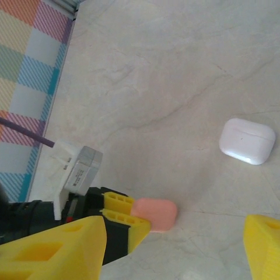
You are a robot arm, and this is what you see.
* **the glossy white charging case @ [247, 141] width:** 6 cm.
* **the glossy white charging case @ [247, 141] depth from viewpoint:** 25 cm.
